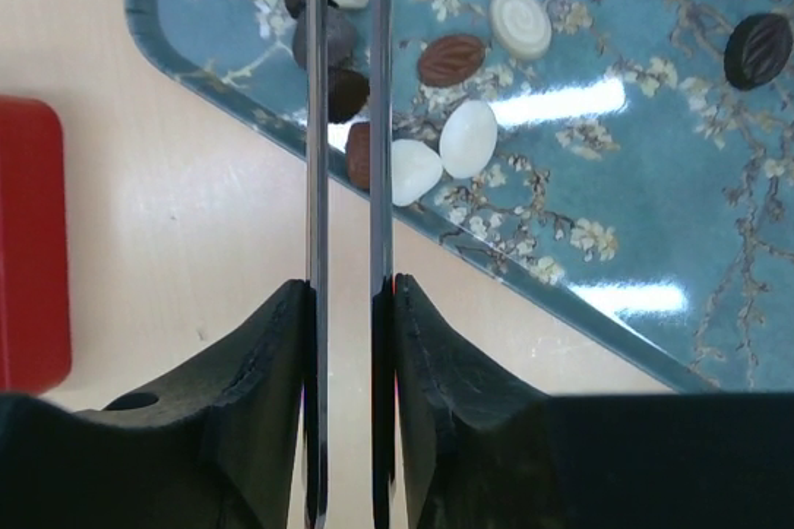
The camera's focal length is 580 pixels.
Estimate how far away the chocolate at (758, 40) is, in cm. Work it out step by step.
Physical span ≈ 3.4 cm
Edge pixels: (758, 13), (758, 86)
Apparent span = 86 − 13 = 73 px
Distance from the camera = focal length × physical span ÷ apparent span = 580 × 3.4 ÷ 73 = 27.0 cm
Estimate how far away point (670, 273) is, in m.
0.30
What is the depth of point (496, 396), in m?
0.07
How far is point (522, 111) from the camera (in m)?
0.30
